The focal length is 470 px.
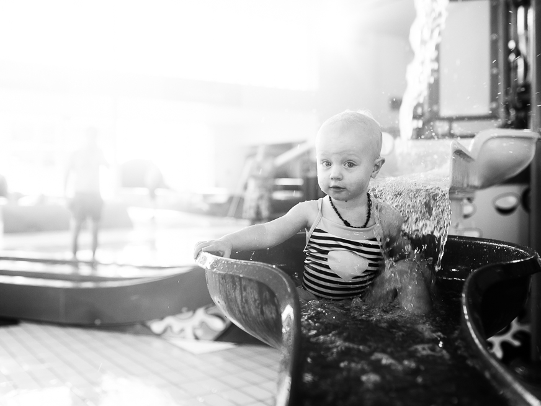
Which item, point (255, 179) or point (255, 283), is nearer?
point (255, 283)

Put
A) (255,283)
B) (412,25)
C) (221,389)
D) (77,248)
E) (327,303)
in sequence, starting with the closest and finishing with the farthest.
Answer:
(255,283)
(327,303)
(221,389)
(77,248)
(412,25)

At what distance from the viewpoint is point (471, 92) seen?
3.95 meters

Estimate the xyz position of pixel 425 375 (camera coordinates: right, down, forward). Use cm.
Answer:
(21, 23, 61)

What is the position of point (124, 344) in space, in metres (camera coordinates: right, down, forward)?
(-0.78, 0.76, 2.51)

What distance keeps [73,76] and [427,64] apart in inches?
161

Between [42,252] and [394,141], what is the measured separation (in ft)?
11.8

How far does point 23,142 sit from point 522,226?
729 centimetres

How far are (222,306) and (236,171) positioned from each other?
1100 centimetres

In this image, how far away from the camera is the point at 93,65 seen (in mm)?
5850

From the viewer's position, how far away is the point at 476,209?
2722 mm

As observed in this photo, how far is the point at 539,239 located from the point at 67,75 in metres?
5.39

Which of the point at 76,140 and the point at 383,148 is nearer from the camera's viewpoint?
the point at 383,148

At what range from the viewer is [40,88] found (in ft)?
18.4

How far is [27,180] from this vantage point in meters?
7.76

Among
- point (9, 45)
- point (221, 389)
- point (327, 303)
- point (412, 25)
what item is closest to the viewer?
point (327, 303)

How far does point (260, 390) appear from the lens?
1928 millimetres

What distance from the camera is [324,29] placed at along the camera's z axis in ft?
23.0

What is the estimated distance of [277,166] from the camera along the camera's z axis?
310 inches

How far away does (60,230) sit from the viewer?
6.65 meters

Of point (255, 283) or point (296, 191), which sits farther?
point (296, 191)

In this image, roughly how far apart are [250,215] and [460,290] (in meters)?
4.92

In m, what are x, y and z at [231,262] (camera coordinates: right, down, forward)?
(-0.07, 0.10, 0.79)
